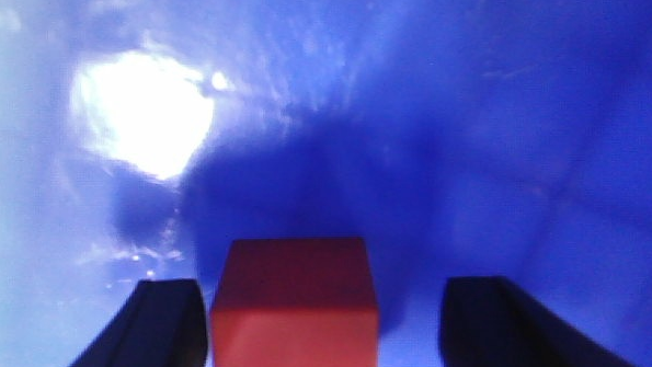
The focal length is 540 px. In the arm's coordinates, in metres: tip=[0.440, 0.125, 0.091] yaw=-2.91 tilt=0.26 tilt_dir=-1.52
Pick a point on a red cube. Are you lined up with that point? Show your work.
Red cube: pixel (295, 354)
Where the gripper would land: (312, 306)
Gap right in the image ≈ -0.004 m
Gap up in the image ≈ -0.009 m
Image right, in the arm's axes = (cos(yaw), sin(yaw)) = (cos(-2.91), sin(-2.91)) = (-0.973, -0.230)
Image up, in the arm's axes = (-sin(yaw), cos(yaw)) = (0.230, -0.973)
Move = gap right * image right + gap up * image up = -0.004 * (-0.973, -0.230) + (-0.009) * (0.230, -0.973) = (0.002, 0.010) m
New position = tip + move = (0.440, 0.125) + (0.002, 0.010) = (0.442, 0.135) m
Length of the move = sqrt(0.002^2 + 0.010^2) = 0.010 m
Lined up (within 0.02 m)? 0.010 < 0.02, so yes
